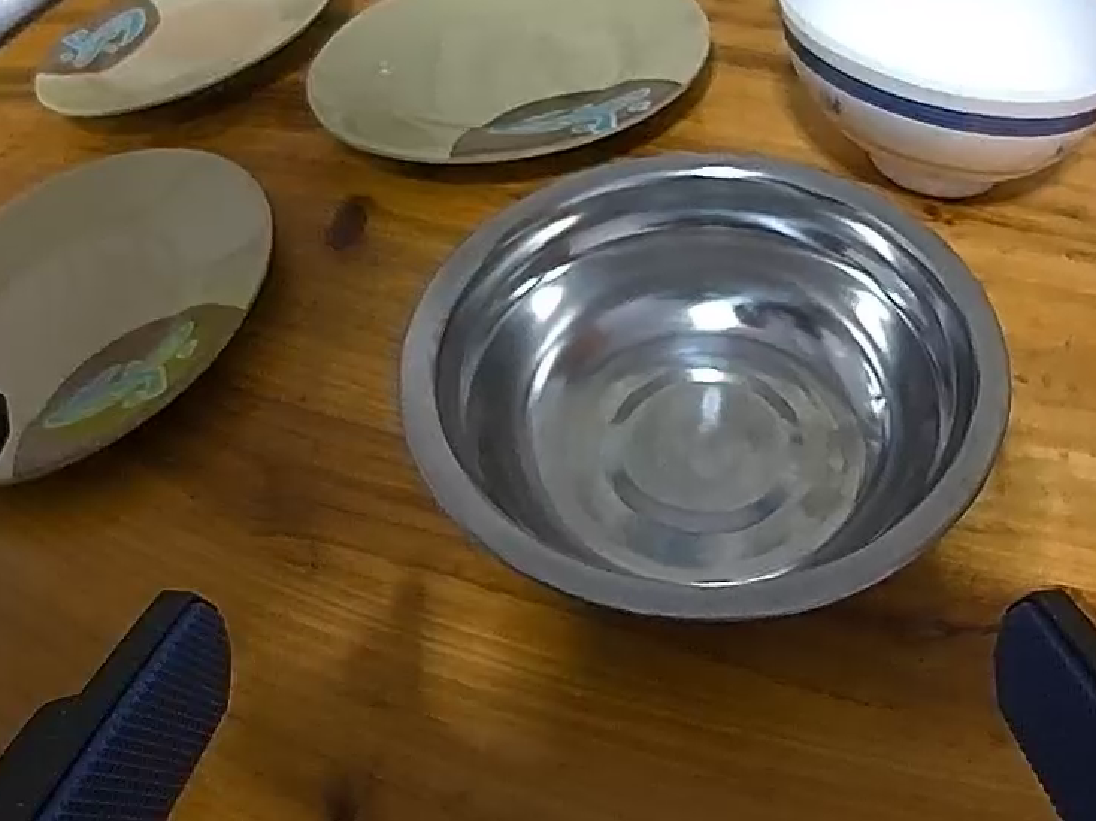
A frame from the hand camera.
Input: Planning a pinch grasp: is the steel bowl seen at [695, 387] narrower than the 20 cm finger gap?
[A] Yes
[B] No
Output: A
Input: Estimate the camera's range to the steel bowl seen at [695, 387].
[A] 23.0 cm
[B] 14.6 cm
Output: A
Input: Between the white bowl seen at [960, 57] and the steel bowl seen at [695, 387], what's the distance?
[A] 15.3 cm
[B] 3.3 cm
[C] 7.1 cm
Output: A
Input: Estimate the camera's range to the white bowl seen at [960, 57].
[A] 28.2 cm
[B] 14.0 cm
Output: A
